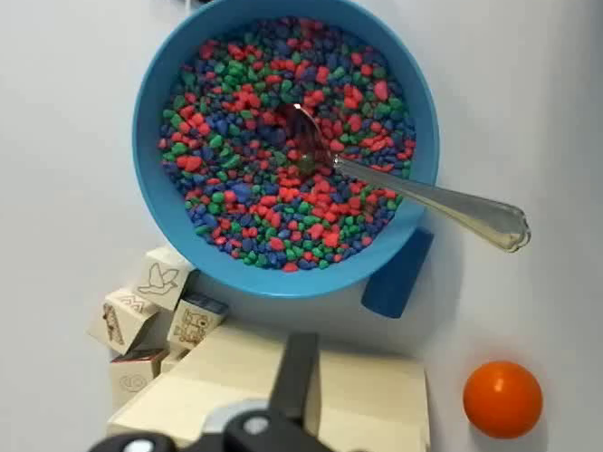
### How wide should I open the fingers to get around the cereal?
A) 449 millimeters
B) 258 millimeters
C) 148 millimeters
C

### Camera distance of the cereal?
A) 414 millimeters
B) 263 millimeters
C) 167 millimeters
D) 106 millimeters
A

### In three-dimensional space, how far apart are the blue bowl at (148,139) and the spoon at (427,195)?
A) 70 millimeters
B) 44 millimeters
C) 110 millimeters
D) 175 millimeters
D

